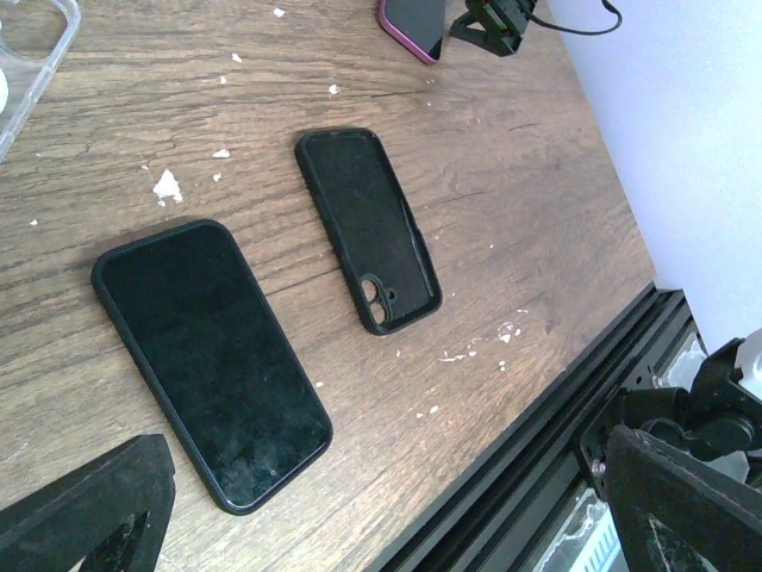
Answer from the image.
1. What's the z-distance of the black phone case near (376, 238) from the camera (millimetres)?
344 mm
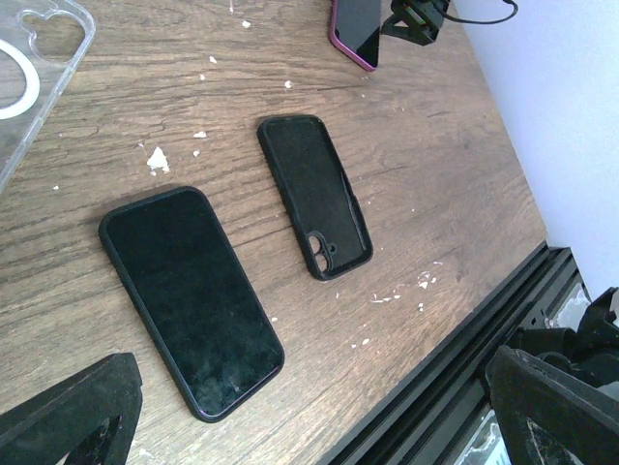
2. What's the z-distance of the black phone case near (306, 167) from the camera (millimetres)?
348 mm
